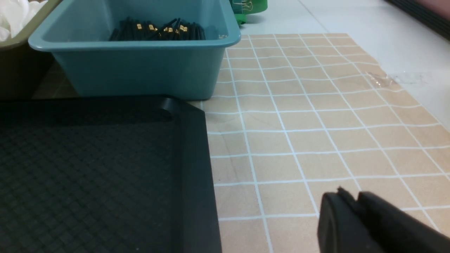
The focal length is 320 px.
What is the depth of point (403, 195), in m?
0.317
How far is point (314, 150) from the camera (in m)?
0.363
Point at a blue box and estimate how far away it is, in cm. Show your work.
Pixel: (141, 66)
Edge pixels: (36, 50), (224, 50)
Apparent size = 224 - 36 = 188 px
Physical size ≈ 19.9 cm
Depth = focal length * physical size / apparent size = 320 * 19.9 / 188 = 33.9 cm
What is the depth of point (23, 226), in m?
0.264
